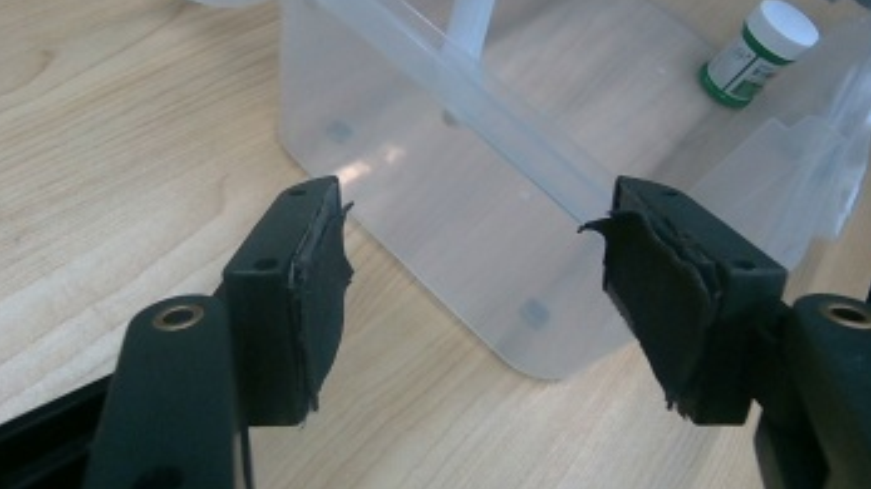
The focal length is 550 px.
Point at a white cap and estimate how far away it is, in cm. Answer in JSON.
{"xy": [781, 26], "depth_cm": 31.5}
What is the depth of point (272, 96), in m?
0.25
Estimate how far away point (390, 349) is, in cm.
20.6
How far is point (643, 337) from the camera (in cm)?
9.6
